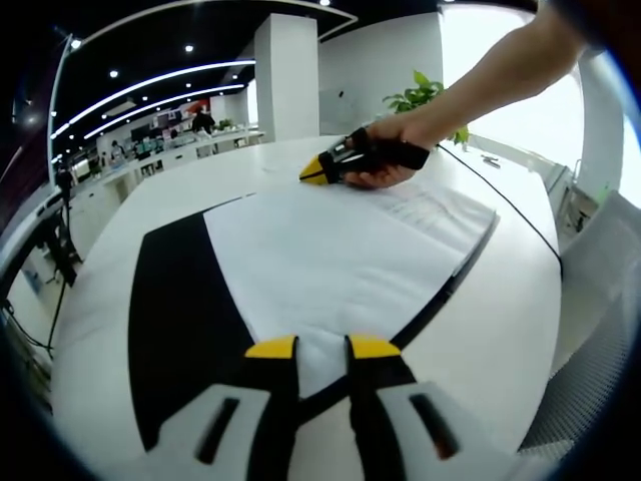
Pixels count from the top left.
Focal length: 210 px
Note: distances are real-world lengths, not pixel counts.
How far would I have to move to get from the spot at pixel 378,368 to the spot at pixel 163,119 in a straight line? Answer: about 539.3 centimeters
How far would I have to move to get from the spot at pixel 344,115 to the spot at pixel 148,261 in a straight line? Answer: about 356.5 centimeters
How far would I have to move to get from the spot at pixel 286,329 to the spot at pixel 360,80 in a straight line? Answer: about 351.7 centimeters
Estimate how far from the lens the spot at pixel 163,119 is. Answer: about 309.4 centimeters
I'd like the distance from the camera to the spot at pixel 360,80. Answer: about 251.9 centimeters
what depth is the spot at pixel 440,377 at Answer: about 9.2 centimeters
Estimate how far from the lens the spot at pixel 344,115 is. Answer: about 303.3 centimeters
